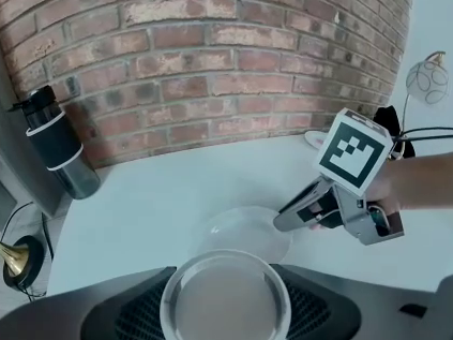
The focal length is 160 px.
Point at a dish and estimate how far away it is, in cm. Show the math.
Location: (240, 233)
Edges: (195, 230), (293, 235)
Size in the image = √((293 - 195)² + (235 - 230)²) = 98 px
Actual size ≈ 16.8 cm
Distance = focal length · actual size / size in the image = 160 · 16.8 / 98 = 27.4 cm
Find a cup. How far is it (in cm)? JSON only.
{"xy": [224, 310], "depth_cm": 6.6}
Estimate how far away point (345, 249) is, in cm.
24.2
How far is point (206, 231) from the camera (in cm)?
26.6
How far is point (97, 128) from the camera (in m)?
0.328
